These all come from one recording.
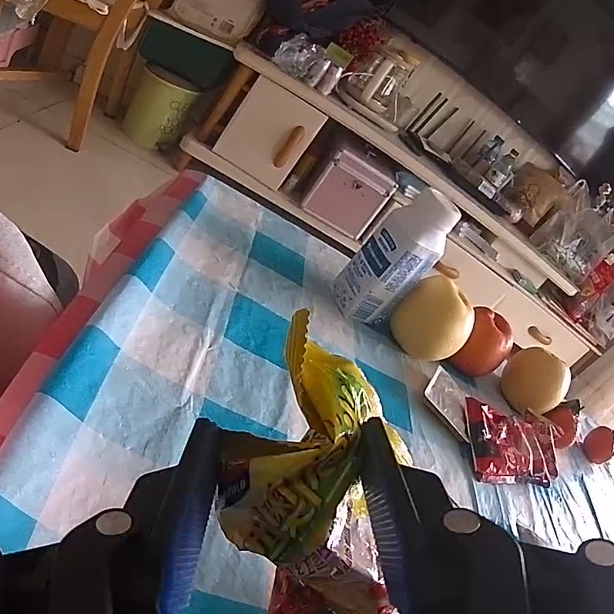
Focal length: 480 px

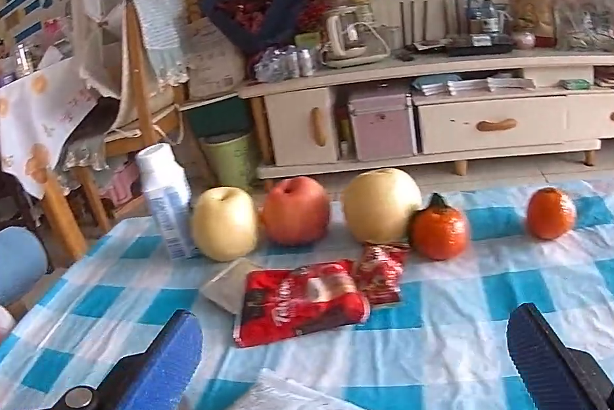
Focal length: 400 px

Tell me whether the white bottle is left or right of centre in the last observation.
left
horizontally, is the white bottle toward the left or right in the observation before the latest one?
right
